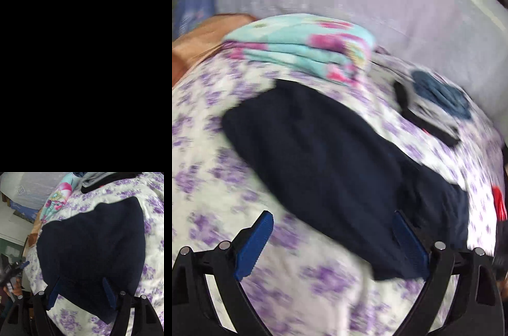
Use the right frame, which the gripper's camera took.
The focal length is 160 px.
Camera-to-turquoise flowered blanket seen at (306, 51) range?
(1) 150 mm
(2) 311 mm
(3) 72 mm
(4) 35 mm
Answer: 2
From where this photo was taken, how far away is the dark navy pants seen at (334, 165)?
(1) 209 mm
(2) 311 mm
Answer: 1
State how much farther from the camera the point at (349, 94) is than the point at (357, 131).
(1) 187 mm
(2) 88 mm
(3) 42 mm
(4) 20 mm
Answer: 2
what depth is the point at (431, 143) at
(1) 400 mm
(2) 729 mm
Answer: 1
